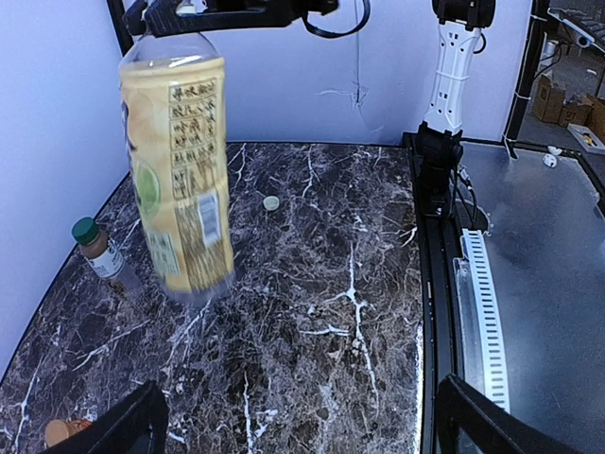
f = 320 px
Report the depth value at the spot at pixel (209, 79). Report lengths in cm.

Looks like 14.6 cm.

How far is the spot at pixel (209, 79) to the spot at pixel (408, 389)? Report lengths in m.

They're about 0.409 m apart.

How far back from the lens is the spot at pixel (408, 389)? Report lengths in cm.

About 37.1 cm from the camera.

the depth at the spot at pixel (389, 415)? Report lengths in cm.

Roughly 35.0 cm.

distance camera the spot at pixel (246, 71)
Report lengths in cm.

75.6 cm from the camera.

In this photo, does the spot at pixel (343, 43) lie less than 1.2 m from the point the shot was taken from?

Yes.

